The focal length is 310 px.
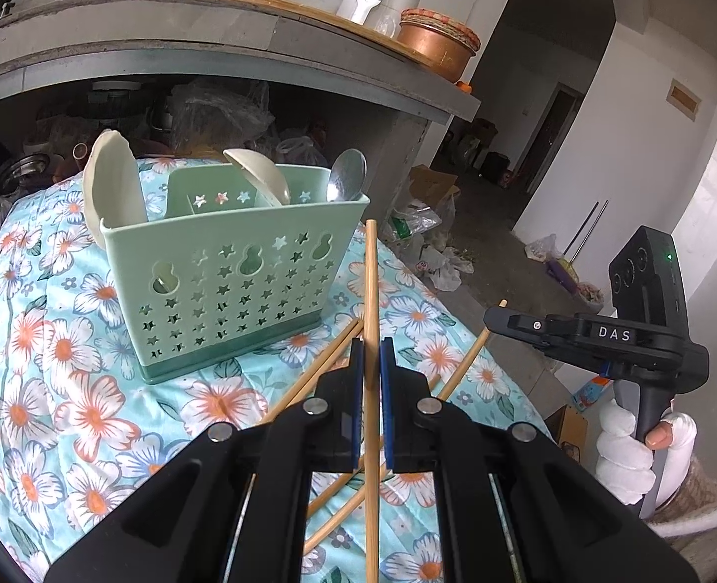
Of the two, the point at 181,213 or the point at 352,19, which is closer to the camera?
the point at 181,213

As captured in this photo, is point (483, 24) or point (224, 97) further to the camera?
point (483, 24)

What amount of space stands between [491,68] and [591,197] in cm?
334.8

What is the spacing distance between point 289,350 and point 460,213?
2.432 meters

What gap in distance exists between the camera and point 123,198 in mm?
141

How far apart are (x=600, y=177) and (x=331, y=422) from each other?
109.60 inches

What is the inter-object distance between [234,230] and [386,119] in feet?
2.069

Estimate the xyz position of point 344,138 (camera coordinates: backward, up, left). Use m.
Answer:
(-0.775, 0.423, 0.042)

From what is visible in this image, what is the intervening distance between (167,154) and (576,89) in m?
5.026

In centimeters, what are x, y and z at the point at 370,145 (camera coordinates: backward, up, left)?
(-71.1, 36.9, -2.8)

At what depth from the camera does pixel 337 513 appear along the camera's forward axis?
169 mm

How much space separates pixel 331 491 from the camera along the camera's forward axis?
186mm

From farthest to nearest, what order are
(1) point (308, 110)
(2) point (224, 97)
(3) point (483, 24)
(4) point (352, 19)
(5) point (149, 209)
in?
(3) point (483, 24), (1) point (308, 110), (4) point (352, 19), (2) point (224, 97), (5) point (149, 209)

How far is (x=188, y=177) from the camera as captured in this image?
176mm

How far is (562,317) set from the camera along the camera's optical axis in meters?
0.169

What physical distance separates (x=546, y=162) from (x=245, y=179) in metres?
5.054

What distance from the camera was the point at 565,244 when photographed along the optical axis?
2.155 metres

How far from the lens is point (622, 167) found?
1.604 meters

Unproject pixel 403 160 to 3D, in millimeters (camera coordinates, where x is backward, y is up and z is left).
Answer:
(-746, 345, -116)

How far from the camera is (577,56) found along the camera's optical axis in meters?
2.576

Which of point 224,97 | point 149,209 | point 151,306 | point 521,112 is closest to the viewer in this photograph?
point 151,306

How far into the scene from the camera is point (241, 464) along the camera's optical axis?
0.067 meters

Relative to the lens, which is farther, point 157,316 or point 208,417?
point 208,417
